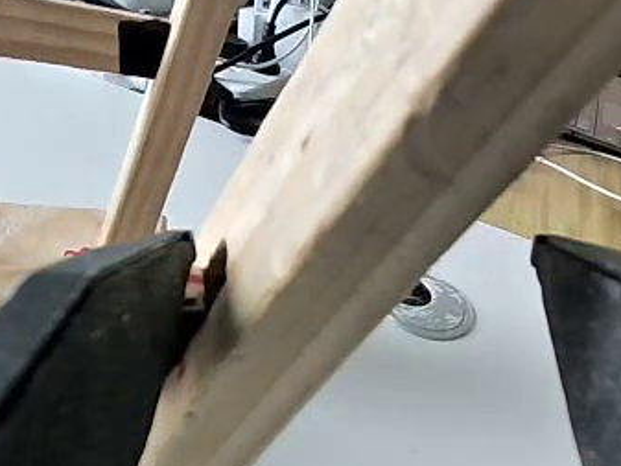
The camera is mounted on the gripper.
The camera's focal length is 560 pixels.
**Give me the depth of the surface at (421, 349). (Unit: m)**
about 0.285 meters

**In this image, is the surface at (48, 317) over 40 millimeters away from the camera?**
yes

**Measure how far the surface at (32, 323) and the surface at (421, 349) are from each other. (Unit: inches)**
about 9.5 inches

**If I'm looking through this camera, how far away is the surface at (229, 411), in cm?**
about 9.2 centimeters

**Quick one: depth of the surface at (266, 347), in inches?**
about 3.3 inches

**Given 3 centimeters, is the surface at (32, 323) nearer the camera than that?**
no

